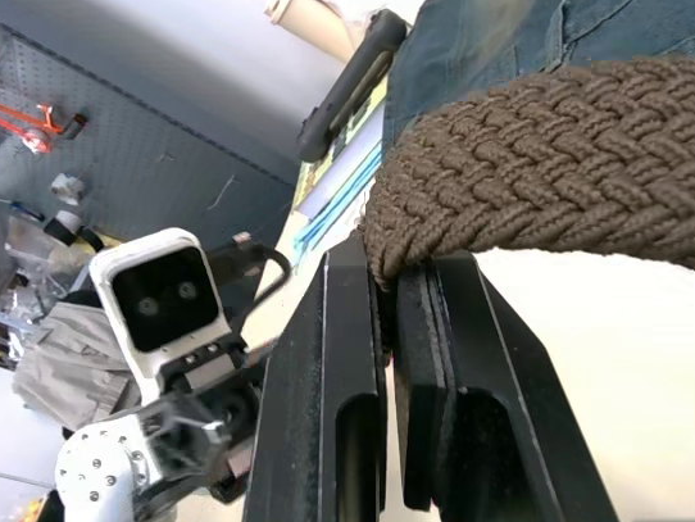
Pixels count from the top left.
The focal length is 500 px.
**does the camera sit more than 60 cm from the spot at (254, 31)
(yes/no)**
Yes.

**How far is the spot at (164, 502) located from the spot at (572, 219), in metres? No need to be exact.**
About 0.26 m apart.

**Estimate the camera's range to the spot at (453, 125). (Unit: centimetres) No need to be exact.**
Maybe 7 cm.

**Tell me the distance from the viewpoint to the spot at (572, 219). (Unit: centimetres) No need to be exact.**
Maybe 6 cm.

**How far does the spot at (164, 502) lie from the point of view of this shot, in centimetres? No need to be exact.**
The camera is 26 cm from the spot at (164, 502).

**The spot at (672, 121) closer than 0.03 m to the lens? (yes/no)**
No.

